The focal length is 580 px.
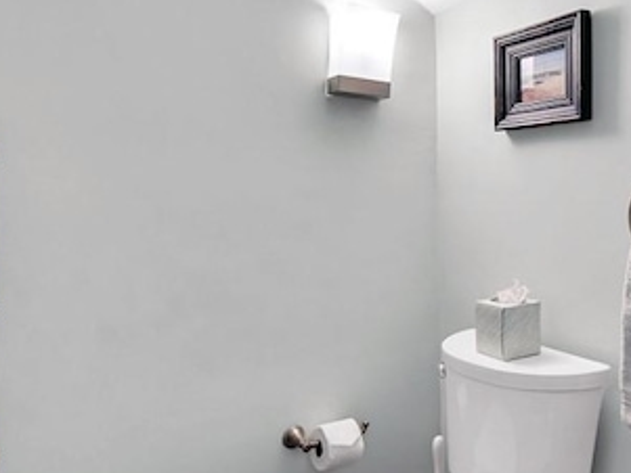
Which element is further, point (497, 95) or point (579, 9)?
point (497, 95)

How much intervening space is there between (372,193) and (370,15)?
0.55 metres

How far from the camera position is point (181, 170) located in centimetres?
157

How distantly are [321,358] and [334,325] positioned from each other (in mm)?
103

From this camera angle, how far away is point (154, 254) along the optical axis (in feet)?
5.10

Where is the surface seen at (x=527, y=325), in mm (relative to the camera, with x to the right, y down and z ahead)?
(529, 216, 1430)

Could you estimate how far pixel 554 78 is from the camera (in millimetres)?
1435

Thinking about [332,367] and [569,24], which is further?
[332,367]

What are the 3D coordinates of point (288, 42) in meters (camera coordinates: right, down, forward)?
(-0.08, -0.57, 1.67)

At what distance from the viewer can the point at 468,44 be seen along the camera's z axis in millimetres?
1747

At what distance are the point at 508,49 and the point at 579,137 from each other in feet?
1.13

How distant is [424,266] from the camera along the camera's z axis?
1.96 meters

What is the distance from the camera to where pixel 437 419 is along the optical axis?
205 centimetres

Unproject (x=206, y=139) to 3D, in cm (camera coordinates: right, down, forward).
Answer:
(-29, -27, 159)

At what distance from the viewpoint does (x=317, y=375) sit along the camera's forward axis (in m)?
1.81

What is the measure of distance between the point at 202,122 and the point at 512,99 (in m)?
0.86

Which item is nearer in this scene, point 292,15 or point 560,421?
point 560,421

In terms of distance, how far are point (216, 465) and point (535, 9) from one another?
1518 mm

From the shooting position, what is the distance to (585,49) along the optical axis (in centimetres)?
134

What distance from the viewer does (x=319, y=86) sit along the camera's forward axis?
172cm

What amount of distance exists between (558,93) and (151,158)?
1064 mm
